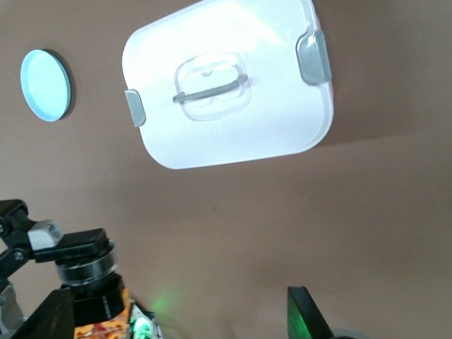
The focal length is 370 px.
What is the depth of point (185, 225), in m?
0.870
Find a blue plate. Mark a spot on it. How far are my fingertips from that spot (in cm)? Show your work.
Where the fingertips would meet: at (180, 295), depth ≈ 16.4 cm
Blue plate: at (44, 78), depth ≈ 96.5 cm
Ahead = object depth - fingertip depth = 96.5 - 16.4 = 80.1 cm
Right of the fingertips ≈ -41.5 cm
Down from the fingertips ≈ -28.3 cm
Total distance = √(ahead² + right² + down²) = √(80.1² + (-41.5)² + (-28.3)²) = 94.5 cm
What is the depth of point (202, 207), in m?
0.826
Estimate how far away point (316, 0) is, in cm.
57.9
